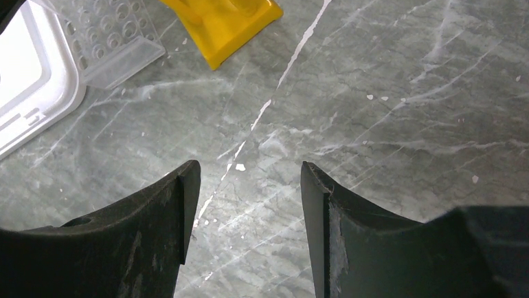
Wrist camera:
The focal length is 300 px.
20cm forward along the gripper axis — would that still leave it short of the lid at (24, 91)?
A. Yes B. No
B
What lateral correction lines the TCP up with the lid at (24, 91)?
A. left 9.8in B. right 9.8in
A
